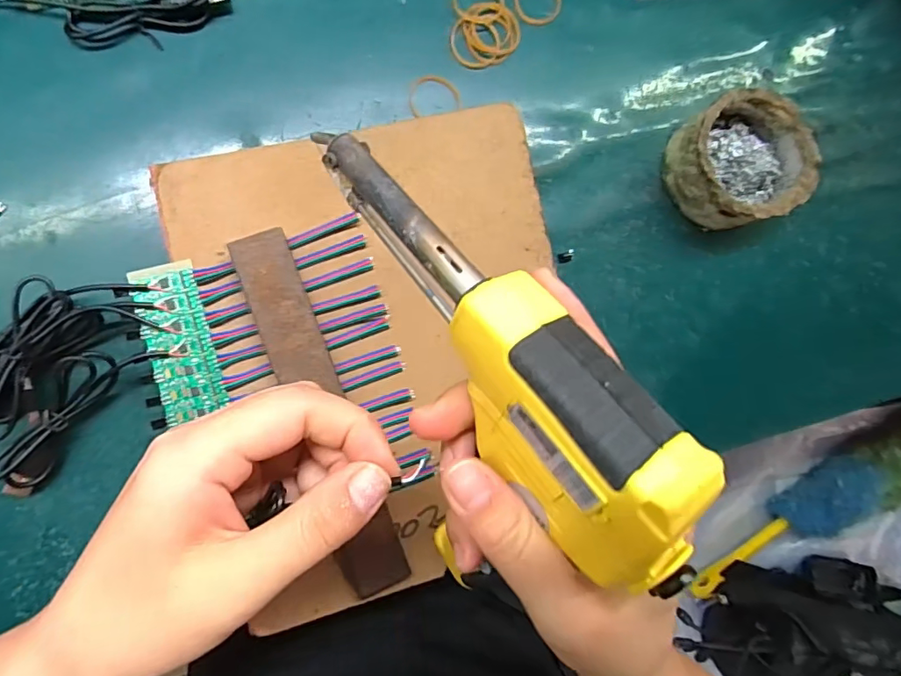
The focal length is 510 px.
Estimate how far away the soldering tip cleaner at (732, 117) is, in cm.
33.3
